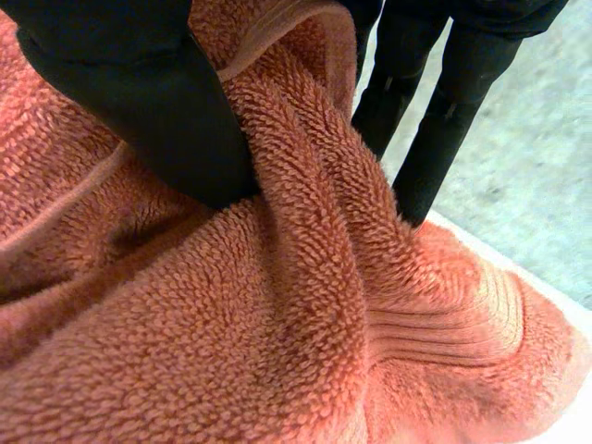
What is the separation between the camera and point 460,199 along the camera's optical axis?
0.582 meters

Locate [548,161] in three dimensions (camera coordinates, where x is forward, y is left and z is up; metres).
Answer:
(0.517, -0.366, 0.083)

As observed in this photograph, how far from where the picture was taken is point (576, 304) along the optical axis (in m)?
0.523

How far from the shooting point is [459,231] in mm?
571

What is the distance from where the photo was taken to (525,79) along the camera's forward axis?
1.682 feet

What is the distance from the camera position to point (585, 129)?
0.491 meters

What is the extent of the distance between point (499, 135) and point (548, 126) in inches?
2.36

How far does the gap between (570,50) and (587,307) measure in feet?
1.188

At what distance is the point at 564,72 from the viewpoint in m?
0.491

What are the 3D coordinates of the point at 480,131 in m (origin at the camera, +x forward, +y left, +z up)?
(0.551, -0.286, 0.133)

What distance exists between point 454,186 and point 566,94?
18.7cm

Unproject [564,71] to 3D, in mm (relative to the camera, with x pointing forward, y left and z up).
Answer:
(491, -370, 201)

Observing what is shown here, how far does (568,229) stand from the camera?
52.0 cm

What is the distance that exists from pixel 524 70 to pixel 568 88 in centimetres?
6.0

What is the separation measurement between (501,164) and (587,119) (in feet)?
0.374

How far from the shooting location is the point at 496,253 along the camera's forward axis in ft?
1.826

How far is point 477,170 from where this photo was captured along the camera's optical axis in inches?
22.13

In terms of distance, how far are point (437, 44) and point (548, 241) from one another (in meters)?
0.341
